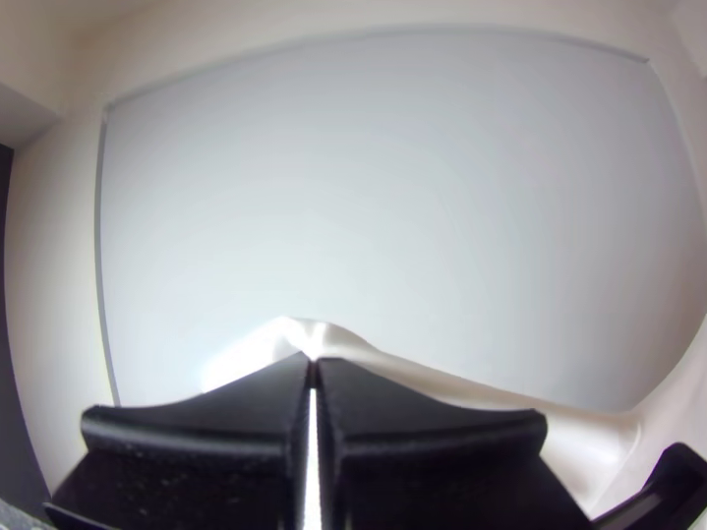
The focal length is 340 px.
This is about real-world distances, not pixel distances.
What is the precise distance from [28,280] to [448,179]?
128.7 centimetres

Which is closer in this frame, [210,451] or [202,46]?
[210,451]

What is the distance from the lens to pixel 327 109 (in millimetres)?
717

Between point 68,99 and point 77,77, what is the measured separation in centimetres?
9.3

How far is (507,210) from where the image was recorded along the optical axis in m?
0.681

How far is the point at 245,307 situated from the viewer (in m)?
0.690

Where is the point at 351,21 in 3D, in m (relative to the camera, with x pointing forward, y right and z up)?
(0.730, 0.016, 0.644)

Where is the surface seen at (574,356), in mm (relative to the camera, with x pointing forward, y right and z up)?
(644, 519, -204)

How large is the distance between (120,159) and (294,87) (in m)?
0.514

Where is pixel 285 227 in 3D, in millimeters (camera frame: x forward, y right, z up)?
(701, -142, 79)

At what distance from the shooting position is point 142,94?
0.746 meters

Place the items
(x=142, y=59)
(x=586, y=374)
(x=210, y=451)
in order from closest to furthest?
(x=210, y=451), (x=586, y=374), (x=142, y=59)

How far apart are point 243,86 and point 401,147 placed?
0.423 m

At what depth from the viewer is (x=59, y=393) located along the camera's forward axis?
2.280 feet

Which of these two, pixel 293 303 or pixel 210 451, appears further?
pixel 293 303

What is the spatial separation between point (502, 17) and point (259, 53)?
27.83 inches

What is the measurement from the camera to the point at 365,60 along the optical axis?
72.2 cm

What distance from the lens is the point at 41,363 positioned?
2.313ft

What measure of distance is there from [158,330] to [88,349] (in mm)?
277

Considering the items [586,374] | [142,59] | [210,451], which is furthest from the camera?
[142,59]

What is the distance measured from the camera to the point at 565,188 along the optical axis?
67.9 centimetres

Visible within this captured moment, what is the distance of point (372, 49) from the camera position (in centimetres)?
72.4
